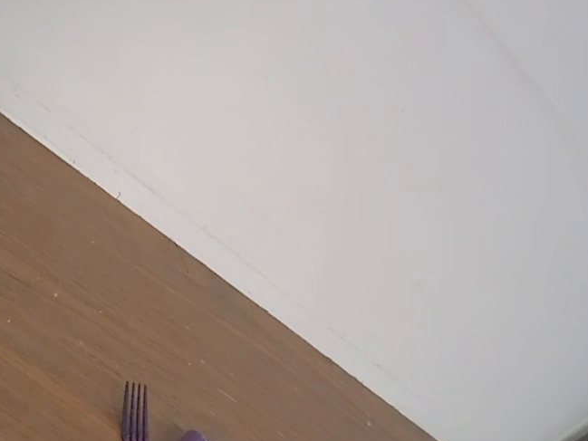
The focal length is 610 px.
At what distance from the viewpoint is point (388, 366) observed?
2.707ft

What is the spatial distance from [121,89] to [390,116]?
0.845 feet

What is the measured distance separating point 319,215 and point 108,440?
1.179ft

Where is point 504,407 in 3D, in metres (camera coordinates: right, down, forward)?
(0.260, 0.236, 0.906)

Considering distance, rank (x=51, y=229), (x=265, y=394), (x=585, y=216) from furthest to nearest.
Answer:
(x=585, y=216) → (x=265, y=394) → (x=51, y=229)

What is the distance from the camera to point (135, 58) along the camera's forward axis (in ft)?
1.853

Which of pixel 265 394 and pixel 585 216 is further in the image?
pixel 585 216

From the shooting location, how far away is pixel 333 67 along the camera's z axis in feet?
2.025

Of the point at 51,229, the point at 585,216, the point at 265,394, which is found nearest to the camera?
the point at 51,229

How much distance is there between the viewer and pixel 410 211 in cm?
71.8

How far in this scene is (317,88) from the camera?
24.56 inches

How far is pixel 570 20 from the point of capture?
2.131 ft

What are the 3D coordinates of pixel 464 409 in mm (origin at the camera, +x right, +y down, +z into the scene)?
(211, 240, 894)

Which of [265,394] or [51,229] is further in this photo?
[265,394]

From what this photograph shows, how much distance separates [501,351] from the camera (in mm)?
855

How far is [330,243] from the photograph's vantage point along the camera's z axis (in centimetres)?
71.5

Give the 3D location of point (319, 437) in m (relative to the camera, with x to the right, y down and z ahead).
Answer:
(0.024, 0.216, 0.663)

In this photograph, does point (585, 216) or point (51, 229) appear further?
point (585, 216)

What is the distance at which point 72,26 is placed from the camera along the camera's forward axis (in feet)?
1.767

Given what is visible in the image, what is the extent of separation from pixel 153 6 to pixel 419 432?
0.636 m

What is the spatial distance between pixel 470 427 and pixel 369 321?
244mm

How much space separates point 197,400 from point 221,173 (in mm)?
225

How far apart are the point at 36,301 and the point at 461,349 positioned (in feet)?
1.865
